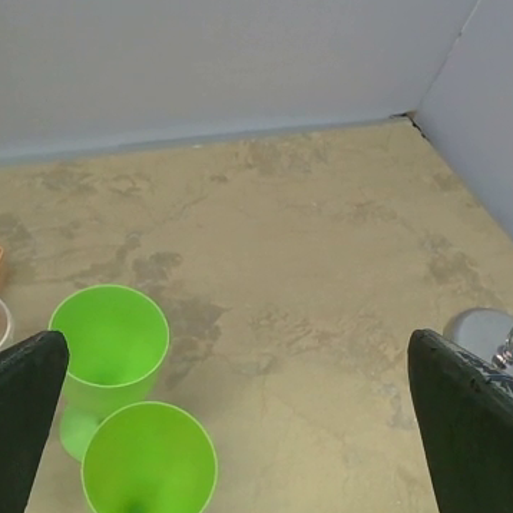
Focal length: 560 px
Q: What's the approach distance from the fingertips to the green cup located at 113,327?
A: 17.0 centimetres
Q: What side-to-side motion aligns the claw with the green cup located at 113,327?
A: 11.1 centimetres to the left
